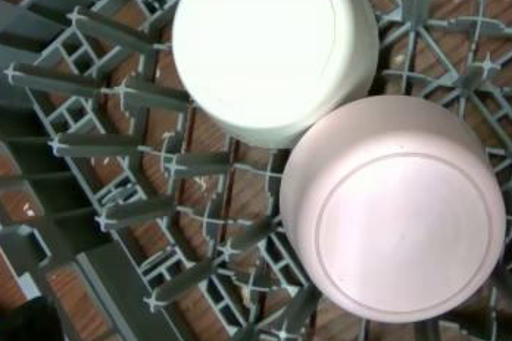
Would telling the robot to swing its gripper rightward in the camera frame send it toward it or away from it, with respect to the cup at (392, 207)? toward it
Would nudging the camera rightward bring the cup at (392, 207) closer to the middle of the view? yes
